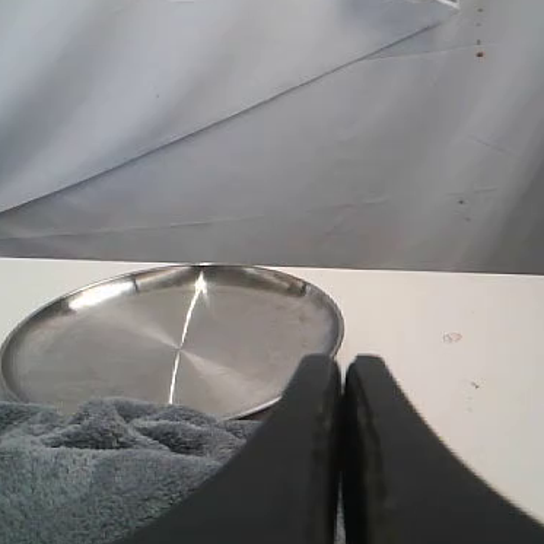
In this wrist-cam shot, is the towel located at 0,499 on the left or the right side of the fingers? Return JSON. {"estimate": "left"}
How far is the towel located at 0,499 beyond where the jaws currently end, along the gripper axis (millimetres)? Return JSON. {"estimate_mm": 140}
